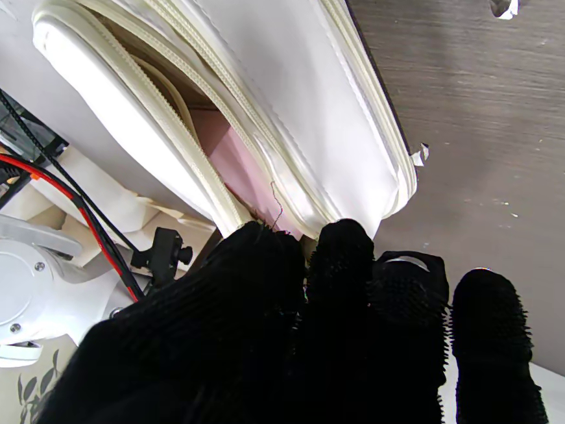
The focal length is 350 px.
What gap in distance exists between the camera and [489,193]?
237mm

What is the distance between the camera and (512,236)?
260 millimetres

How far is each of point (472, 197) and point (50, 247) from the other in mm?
335

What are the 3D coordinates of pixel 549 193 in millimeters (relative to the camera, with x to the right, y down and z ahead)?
(160, -11, 207)

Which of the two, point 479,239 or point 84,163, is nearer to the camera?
point 479,239

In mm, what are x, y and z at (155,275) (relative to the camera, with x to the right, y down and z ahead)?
(-110, 56, 309)

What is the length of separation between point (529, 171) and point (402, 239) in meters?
0.180

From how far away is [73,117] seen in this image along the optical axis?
2.355 ft

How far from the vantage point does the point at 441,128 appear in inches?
8.43

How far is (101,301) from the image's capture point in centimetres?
27.6

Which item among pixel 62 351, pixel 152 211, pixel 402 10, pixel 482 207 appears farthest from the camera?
pixel 152 211

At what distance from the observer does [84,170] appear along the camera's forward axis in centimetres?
101.8

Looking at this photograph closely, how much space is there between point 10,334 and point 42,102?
2.196 ft

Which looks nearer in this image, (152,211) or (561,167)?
(561,167)

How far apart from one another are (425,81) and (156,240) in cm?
24.5

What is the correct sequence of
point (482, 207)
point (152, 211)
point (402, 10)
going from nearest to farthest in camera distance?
1. point (402, 10)
2. point (482, 207)
3. point (152, 211)

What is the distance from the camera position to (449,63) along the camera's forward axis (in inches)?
6.95

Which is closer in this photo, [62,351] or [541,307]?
[541,307]

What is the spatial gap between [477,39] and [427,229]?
19.5cm

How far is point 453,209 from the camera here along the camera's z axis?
0.900 ft

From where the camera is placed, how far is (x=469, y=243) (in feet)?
0.993

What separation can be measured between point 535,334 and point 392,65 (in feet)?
1.213

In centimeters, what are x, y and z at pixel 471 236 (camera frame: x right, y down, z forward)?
(15.9, 2.1, 29.2)
